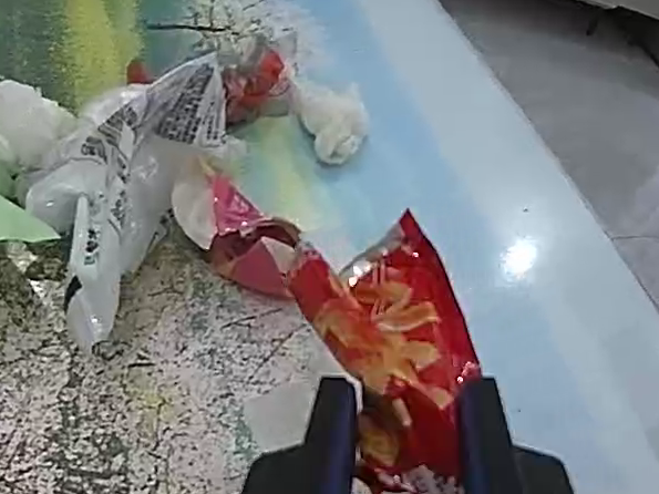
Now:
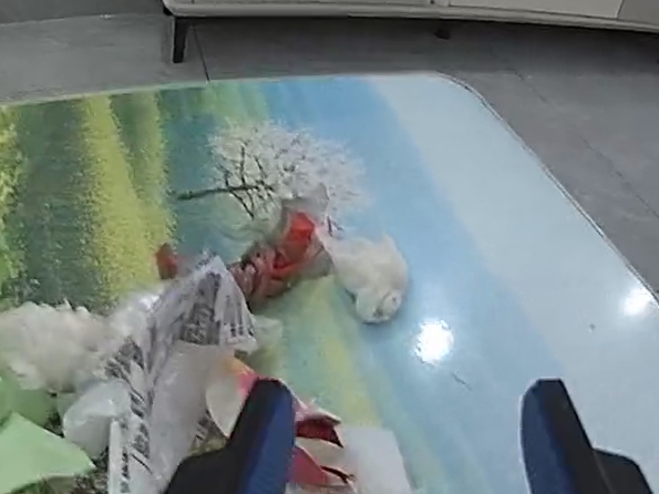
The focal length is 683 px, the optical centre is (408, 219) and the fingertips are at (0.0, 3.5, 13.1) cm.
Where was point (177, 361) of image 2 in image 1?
[149, 154]
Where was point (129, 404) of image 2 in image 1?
[102, 182]
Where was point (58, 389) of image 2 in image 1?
[22, 169]
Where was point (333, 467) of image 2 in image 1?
[290, 277]
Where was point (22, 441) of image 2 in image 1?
out of view
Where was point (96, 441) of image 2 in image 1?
[61, 217]
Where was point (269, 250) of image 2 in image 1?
[241, 78]
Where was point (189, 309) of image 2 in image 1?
[174, 100]
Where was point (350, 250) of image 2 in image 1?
[315, 93]
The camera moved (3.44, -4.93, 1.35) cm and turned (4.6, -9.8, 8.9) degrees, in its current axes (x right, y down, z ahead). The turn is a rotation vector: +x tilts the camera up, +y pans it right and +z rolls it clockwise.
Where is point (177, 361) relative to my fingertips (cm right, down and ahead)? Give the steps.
In image 1: (149, 154)
Lens distortion: too large to triangulate
Depth by eye ~ 24.7 cm
Right of the camera ~ -8.9 cm
Down from the camera ~ 5.5 cm
Offset = (right, down, depth) - fingertips = (-8.9, 5.5, 24.7) - (0.0, 3.5, 13.1) = (-8.9, 2.0, 11.6) cm
If I closed now, would that point be between the fingertips? no
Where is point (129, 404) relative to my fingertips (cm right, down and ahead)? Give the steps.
In image 1: (102, 182)
Lens distortion: too large to triangulate
Depth by eye ~ 23.5 cm
Right of the camera ~ -10.5 cm
Down from the camera ~ 7.0 cm
Offset = (right, down, depth) - fingertips = (-10.5, 7.0, 23.5) - (0.0, 3.5, 13.1) = (-10.5, 3.5, 10.4) cm
If I closed now, would that point be between the fingertips? no
